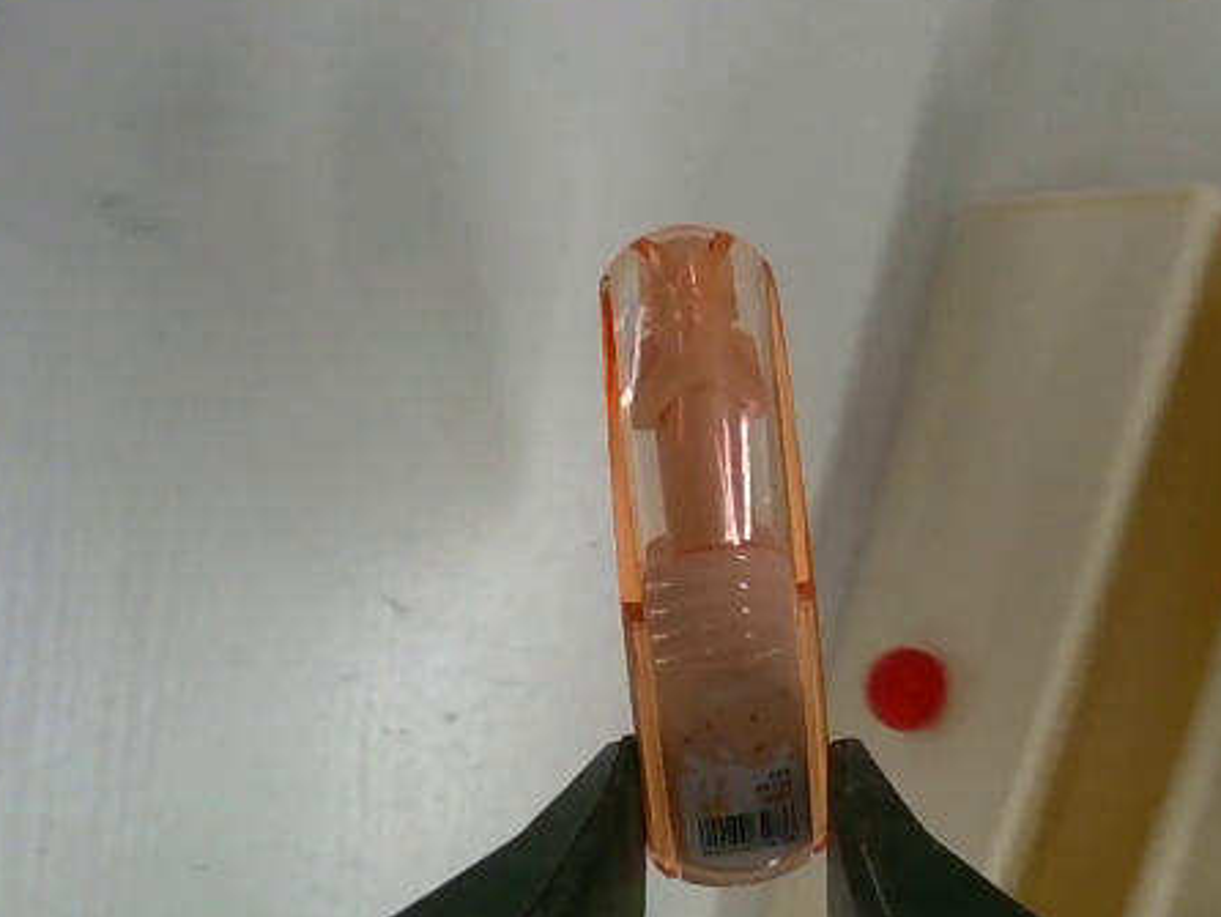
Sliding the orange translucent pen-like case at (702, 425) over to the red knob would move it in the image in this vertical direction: down.
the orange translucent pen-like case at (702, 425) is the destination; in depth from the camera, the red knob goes closer
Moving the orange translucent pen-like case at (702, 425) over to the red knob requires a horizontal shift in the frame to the right.
